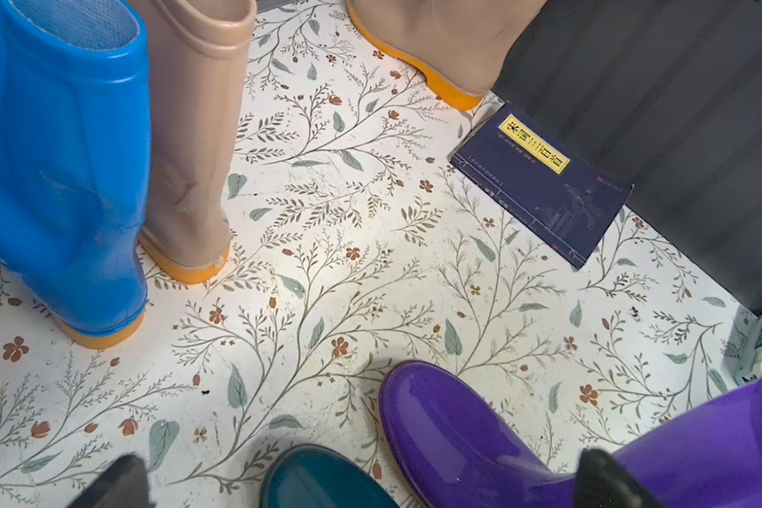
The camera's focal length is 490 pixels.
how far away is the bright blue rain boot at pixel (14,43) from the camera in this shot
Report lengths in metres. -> Somewhere near 0.184 m.
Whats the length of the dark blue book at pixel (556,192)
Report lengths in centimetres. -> Around 18.5 cm long.
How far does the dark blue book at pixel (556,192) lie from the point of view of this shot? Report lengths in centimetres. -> Its depth is about 58.2 cm.
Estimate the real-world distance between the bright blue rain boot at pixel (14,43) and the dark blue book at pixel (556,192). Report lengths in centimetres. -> Roughly 54.1 cm in a straight line.
